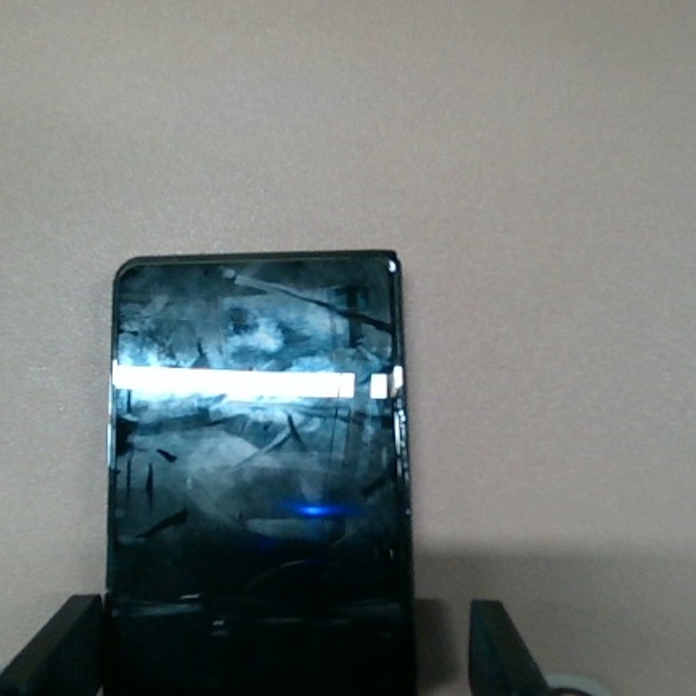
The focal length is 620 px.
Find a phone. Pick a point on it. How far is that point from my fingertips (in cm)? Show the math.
Where the fingertips would meet: pixel (292, 614), depth ≈ 16.4 cm
Phone: pixel (259, 651), depth ≈ 14.3 cm
Ahead = object depth − fingertip depth = 14.3 − 16.4 = -2.1 cm
Right of the fingertips ≈ -0.6 cm
Down from the fingertips ≈ 0.1 cm
Straight-line distance = √(ahead² + right² + down²) = √((-2.1)² + (-0.6)² + 0.1²) = 2.2 cm
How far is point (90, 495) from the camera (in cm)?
15.6
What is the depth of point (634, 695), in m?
0.152
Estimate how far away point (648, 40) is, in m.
0.174
